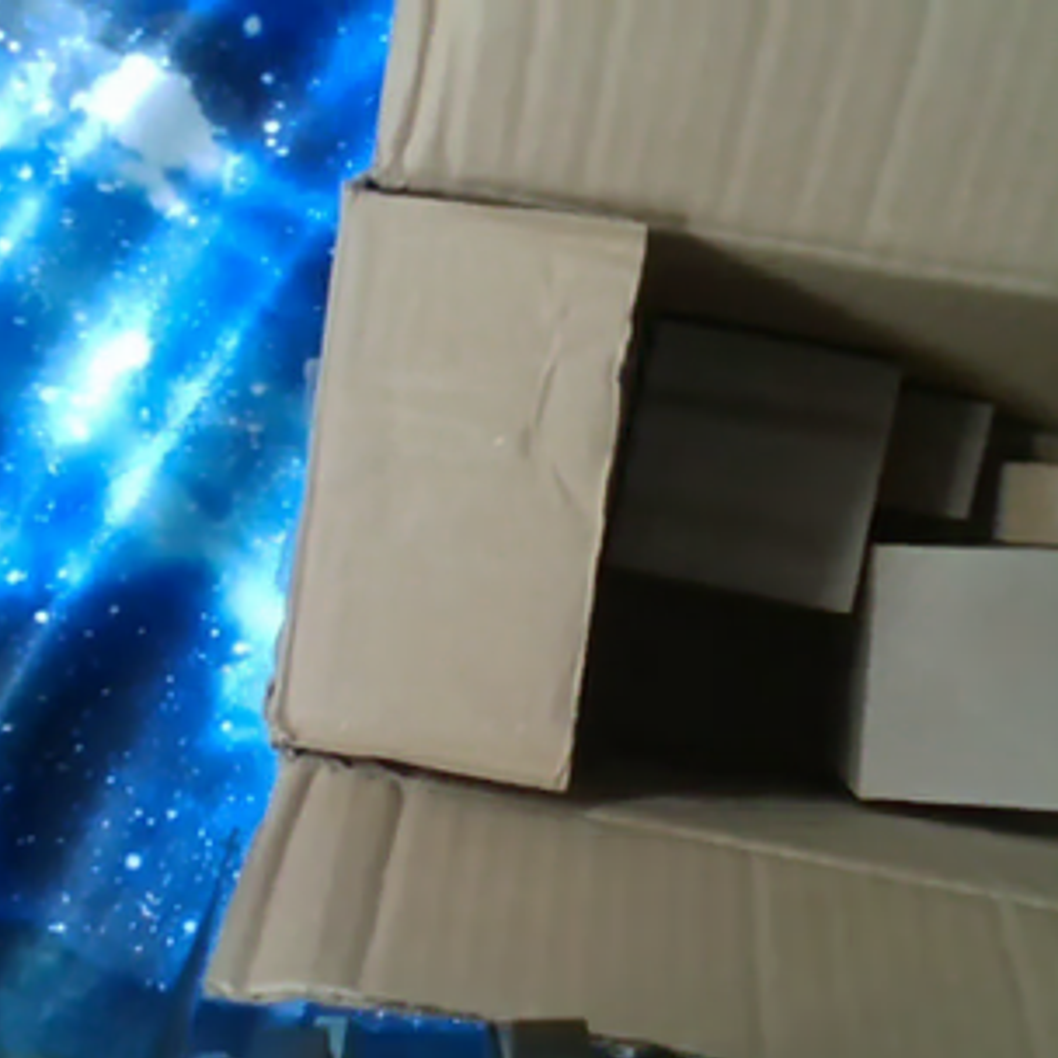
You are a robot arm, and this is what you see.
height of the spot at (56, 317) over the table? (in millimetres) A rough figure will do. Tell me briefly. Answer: It's 0 millimetres up.
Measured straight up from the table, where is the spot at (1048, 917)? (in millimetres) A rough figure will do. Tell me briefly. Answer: It's 143 millimetres up.
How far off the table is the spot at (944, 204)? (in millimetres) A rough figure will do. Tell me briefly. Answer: Its height is 146 millimetres.
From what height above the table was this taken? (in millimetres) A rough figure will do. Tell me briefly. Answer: The camera is at 429 millimetres.
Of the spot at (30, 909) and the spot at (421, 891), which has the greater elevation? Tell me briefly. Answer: The spot at (421, 891) is higher.
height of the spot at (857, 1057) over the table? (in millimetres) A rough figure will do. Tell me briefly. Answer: It's 150 millimetres up.
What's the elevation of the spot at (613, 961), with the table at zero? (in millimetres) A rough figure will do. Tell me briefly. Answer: It's 151 millimetres up.
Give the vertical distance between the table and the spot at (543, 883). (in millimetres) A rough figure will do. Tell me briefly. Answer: Its height is 149 millimetres.
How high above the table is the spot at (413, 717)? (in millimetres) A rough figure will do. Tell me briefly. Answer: It's 146 millimetres up.
